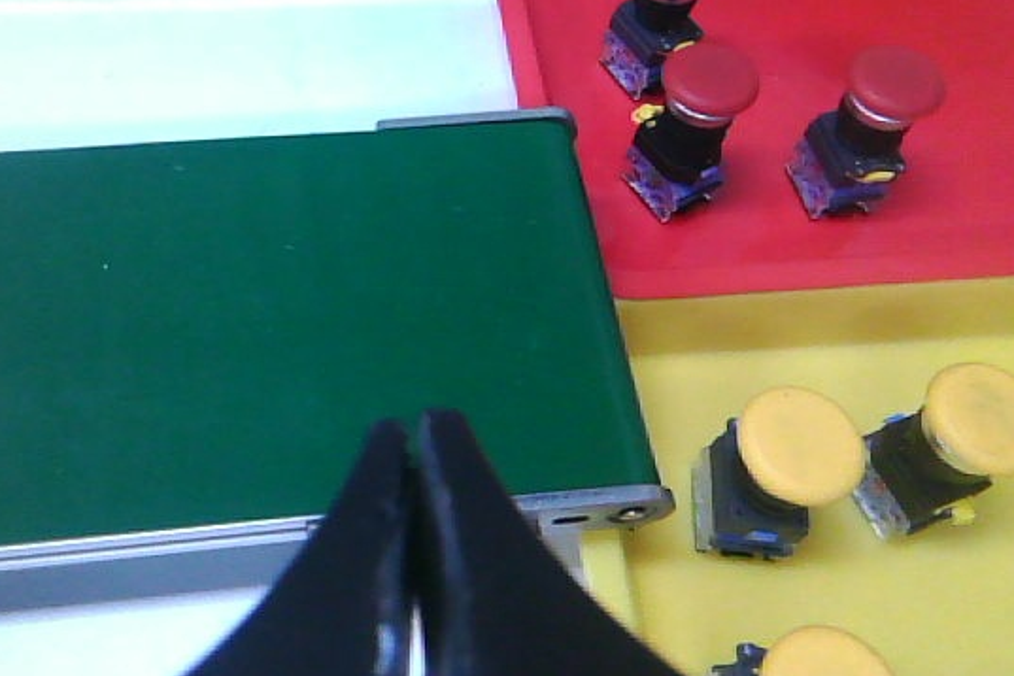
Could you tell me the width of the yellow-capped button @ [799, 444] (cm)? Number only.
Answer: 3.6
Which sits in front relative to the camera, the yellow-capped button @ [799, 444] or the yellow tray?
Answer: yellow-capped button
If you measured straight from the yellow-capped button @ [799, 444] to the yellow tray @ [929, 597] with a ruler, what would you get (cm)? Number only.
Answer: 10.4
